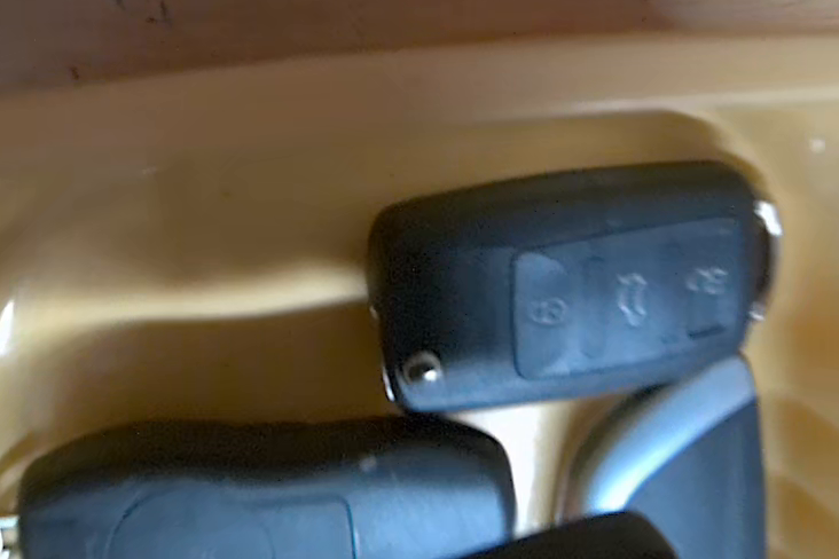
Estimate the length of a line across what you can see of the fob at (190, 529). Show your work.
Physical size ≈ 7.9 cm
Edge pixels: (15, 534), (512, 522)
Size in the image = √((512 − 15)² + (534 − 522)²) = 497 px
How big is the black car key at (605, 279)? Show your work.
Physical size ≈ 6.6 cm
Edge pixels: (372, 308), (769, 259)
Size in the image = √((769 − 372)² + (308 − 259)²) = 400 px
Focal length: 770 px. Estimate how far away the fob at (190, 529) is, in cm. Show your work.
Depth = focal length × physical size ÷ size in the image = 770 × 7.9 ÷ 497 = 12.2 cm
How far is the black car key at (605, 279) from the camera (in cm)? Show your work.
Depth = focal length × physical size ÷ size in the image = 770 × 6.6 ÷ 400 = 12.7 cm
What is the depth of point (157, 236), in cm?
12.4
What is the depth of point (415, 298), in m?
0.121
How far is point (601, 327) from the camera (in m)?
0.122
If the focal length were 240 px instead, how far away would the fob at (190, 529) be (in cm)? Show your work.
Depth = focal length × physical size ÷ size in the image = 240 × 7.9 ÷ 497 = 3.8 cm
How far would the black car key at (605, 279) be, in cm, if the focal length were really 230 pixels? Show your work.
Depth = focal length × physical size ÷ size in the image = 230 × 6.6 ÷ 400 = 3.8 cm
